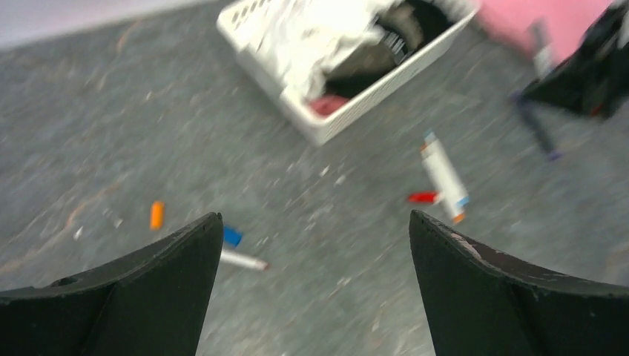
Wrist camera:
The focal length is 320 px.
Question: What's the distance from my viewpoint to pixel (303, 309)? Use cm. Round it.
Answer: 37

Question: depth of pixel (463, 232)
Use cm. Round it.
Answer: 41

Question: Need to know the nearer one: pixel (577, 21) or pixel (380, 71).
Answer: pixel (380, 71)

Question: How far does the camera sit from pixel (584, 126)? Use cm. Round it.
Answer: 47

